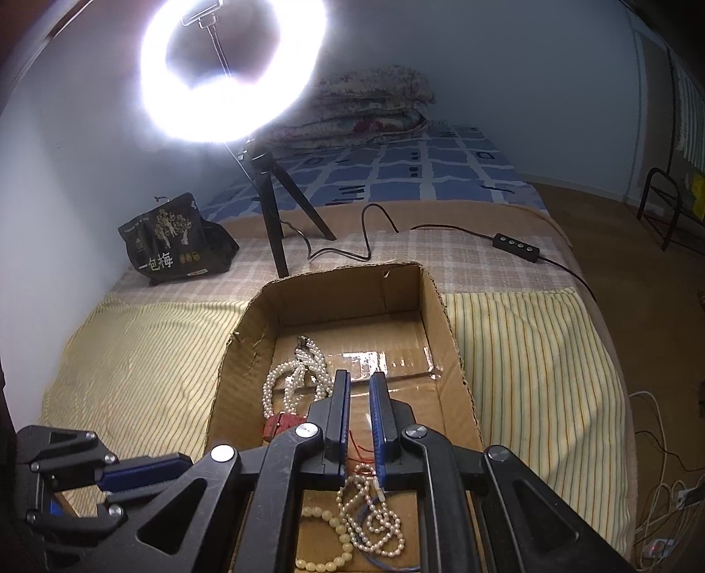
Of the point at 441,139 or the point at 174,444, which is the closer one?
the point at 174,444

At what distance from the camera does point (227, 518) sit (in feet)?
0.16

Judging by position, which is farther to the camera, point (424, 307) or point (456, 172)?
point (456, 172)

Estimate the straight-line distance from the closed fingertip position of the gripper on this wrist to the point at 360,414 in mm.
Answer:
102

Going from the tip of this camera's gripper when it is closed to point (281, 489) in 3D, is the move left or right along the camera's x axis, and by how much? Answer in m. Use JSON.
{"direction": "left", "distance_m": 0.019}

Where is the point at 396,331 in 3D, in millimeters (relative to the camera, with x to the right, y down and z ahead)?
(42, 24, 266)

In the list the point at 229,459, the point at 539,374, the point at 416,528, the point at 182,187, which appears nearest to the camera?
the point at 229,459

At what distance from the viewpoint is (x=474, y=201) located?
44.8 cm

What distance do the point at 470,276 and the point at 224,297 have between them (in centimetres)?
34.2

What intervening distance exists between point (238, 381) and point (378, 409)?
16.1 centimetres

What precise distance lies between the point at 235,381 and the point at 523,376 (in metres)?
0.25

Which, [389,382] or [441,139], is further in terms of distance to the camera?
[441,139]

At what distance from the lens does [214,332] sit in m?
0.32

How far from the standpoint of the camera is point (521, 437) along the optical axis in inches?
6.68

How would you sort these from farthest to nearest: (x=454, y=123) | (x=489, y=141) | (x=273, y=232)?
(x=454, y=123) → (x=489, y=141) → (x=273, y=232)

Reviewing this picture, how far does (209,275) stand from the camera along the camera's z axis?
43.0 centimetres

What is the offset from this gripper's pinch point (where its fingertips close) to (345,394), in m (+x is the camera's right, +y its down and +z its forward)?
(-0.005, -0.002, -0.027)

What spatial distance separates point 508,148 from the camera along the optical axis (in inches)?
46.01

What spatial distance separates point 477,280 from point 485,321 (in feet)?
0.23

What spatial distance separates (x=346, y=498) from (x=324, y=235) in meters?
0.37

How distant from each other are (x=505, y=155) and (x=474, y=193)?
1121 millimetres

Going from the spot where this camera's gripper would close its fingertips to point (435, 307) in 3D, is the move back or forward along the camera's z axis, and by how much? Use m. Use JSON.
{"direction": "forward", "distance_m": 0.088}

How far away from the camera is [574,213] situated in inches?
38.07

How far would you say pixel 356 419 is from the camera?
0.21 meters

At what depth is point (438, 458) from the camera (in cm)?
6.7

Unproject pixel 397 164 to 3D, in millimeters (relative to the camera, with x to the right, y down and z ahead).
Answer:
(125, -415, 711)

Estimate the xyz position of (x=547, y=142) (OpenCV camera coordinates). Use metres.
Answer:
(1.114, -0.944, 1.046)
